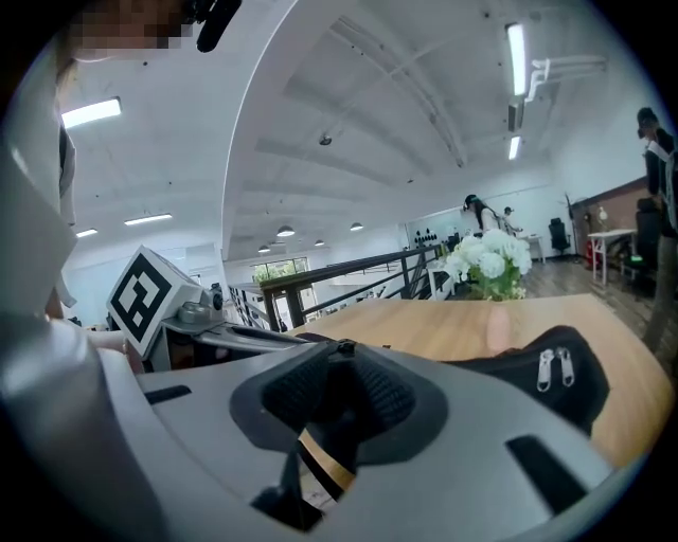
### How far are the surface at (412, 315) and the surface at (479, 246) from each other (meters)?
0.459 m.

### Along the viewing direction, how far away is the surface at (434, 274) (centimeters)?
197.1 cm.

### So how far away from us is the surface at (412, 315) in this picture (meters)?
0.632 m.

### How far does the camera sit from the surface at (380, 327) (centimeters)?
59.5 cm.

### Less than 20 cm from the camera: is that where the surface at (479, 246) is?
No.

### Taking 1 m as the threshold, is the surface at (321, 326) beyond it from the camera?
No.

